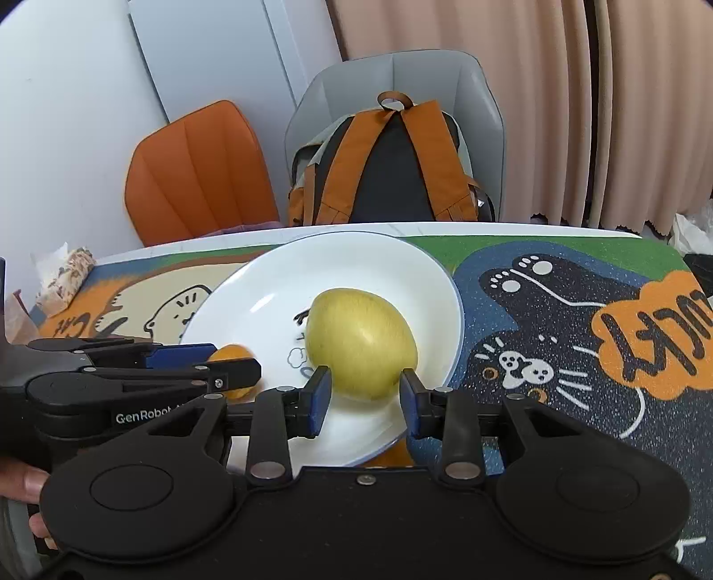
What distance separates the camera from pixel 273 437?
69 millimetres

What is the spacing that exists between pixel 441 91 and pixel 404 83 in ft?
0.31

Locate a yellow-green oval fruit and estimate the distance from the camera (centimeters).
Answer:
(363, 341), 17.2 centimeters

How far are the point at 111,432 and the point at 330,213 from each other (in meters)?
0.51

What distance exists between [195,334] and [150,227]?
0.88 meters

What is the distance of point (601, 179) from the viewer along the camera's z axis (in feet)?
3.71

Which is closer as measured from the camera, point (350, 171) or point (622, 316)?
point (622, 316)

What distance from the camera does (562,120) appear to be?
1.03 m

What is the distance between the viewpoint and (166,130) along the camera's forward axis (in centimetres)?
84.2

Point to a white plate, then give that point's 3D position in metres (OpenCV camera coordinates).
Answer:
(268,286), at (-0.087, -0.007, 0.285)

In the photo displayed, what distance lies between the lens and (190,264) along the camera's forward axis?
0.41 meters

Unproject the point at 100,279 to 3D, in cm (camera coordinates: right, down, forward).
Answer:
(-49.7, -2.7, 47.4)

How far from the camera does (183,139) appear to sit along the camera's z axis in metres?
0.85

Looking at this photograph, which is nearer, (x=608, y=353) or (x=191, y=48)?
(x=608, y=353)

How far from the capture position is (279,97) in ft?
2.73

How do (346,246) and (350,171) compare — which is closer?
(346,246)

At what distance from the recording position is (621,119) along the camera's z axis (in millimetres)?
912

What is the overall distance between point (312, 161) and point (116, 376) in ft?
1.96

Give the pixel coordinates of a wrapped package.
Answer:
[63, 277]

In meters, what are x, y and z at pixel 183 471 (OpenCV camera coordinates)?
(-0.035, 0.034, 0.050)
